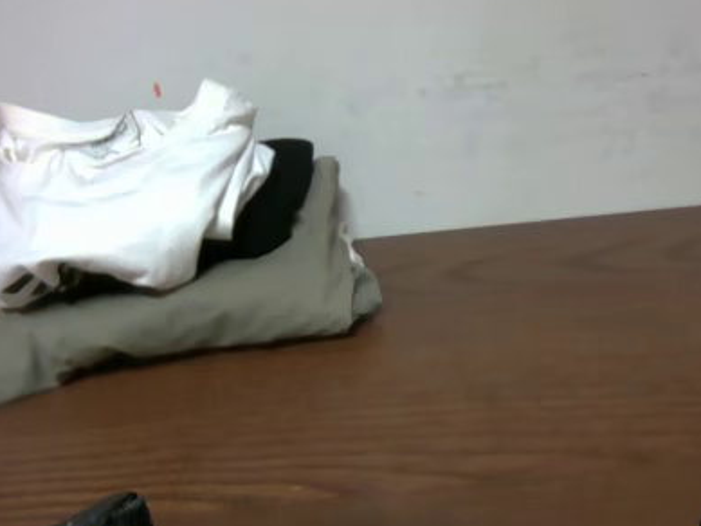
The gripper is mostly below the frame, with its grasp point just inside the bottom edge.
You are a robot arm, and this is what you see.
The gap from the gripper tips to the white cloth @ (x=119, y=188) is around 38 cm.
